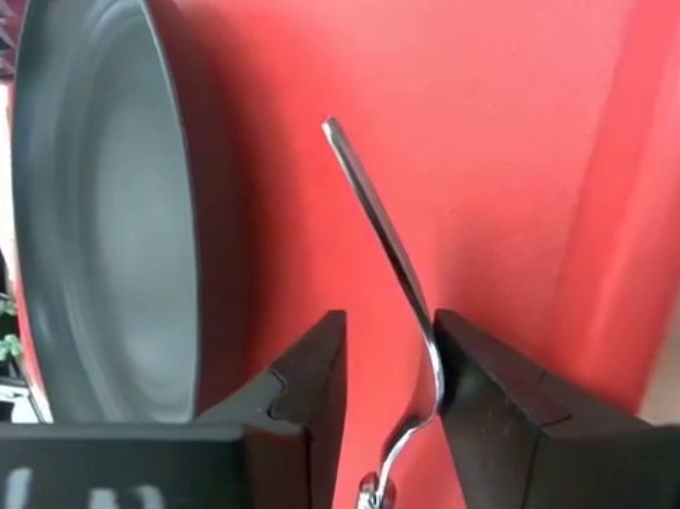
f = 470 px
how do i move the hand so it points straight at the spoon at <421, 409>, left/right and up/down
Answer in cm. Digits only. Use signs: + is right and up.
+0.9, -2.6

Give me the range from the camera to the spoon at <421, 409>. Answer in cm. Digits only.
12.2

